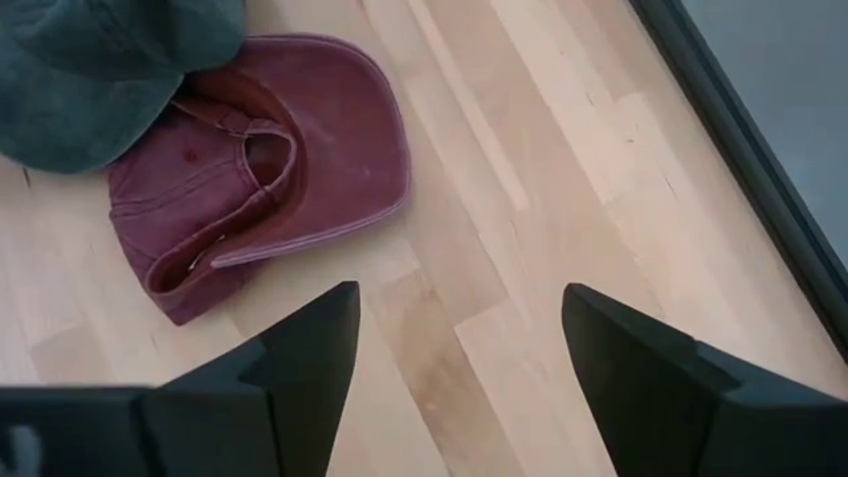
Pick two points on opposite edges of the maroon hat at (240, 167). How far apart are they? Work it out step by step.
Physical span ≈ 21.5 cm
Edge pixels: (117, 233), (390, 89)
Span in the image = √((390 − 117)² + (233 − 89)²) = 309 px
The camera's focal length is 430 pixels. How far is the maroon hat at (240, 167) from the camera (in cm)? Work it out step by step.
Depth = focal length × physical span ÷ span in the image = 430 × 21.5 ÷ 309 = 29.9 cm
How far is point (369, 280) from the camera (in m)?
0.32
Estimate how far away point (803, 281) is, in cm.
31.1
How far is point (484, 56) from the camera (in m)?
0.34
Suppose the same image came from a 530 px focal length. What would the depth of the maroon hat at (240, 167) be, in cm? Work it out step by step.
Depth = focal length × physical span ÷ span in the image = 530 × 21.5 ÷ 309 = 36.9 cm
